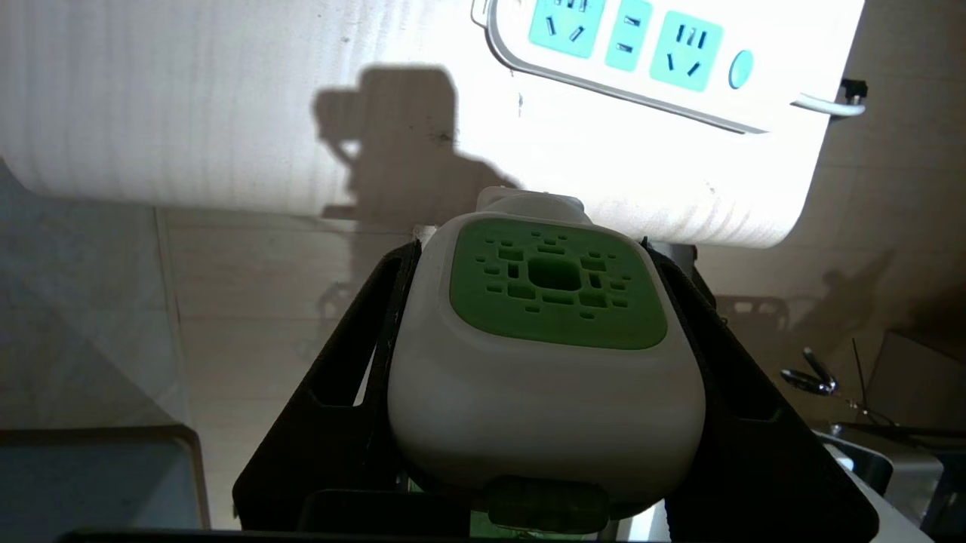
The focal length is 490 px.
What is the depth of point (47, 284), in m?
1.018
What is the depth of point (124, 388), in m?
1.142
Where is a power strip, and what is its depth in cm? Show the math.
Location: (692, 57)
Endpoints: (509, 66), (801, 66)
Span in pixels = 801 − 509 = 292 px
Real span ≈ 15.7 cm
Depth = focal length × real span ÷ span in pixels = 490 × 15.7 ÷ 292 = 26.3 cm
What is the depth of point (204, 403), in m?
1.183
